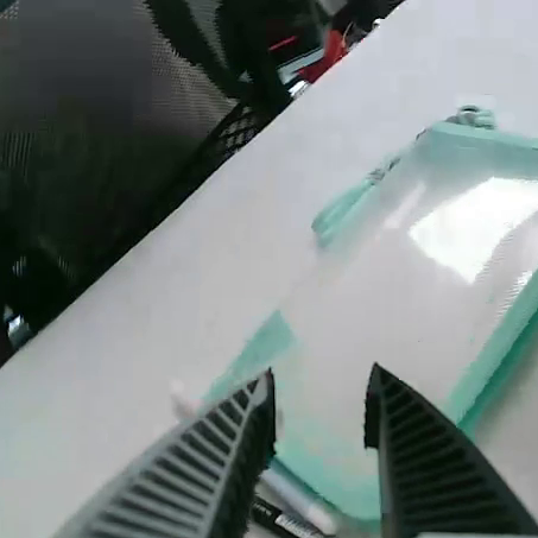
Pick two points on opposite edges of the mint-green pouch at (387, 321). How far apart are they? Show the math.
True size: about 21.8 cm
Endpoints: (289, 468), (514, 135)
Size in the image = sqrt((514 - 289)^2 + (468 - 135)^2) = 402 px
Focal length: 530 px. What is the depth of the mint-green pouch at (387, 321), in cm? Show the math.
Depth = focal length * true size / size in the image = 530 * 21.8 / 402 = 28.7 cm
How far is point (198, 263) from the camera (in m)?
0.42
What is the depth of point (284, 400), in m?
0.29
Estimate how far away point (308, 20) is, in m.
1.34
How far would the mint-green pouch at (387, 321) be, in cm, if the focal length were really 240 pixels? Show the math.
Depth = focal length * true size / size in the image = 240 * 21.8 / 402 = 13.0 cm
